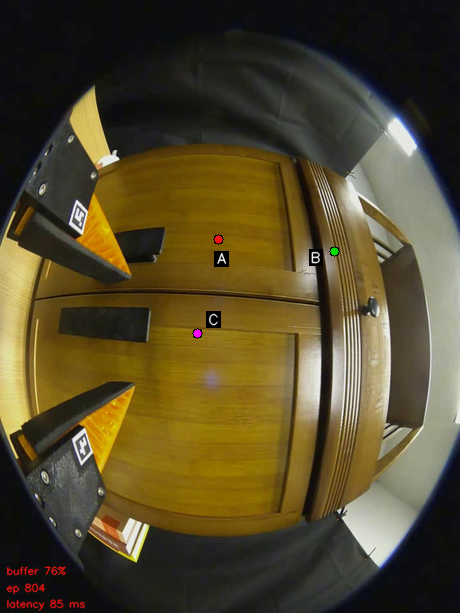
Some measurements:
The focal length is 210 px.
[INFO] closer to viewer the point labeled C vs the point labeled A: the point labeled C
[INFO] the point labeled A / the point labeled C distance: 111 mm
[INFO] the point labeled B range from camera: 231 mm
